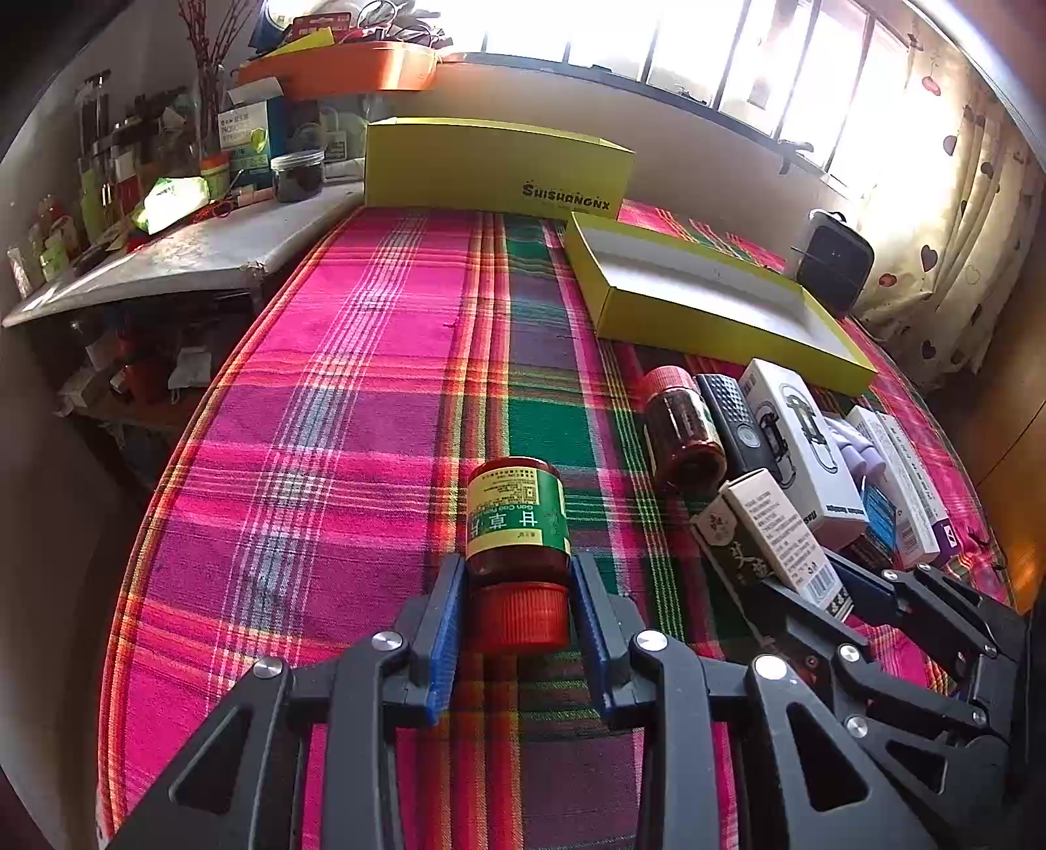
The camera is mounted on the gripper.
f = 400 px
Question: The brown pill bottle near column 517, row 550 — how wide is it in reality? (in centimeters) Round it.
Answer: 3

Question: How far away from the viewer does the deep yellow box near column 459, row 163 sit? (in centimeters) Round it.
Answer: 31

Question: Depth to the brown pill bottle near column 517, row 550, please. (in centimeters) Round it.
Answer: 10

